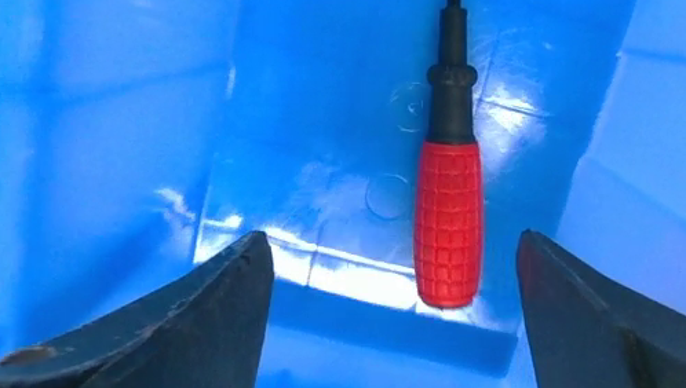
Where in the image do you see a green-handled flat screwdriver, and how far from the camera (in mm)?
not found
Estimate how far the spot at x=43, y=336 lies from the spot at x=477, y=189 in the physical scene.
124 millimeters
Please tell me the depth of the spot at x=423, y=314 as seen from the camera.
220 millimeters
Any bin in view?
yep
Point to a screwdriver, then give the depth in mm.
x=445, y=226, 187 millimeters
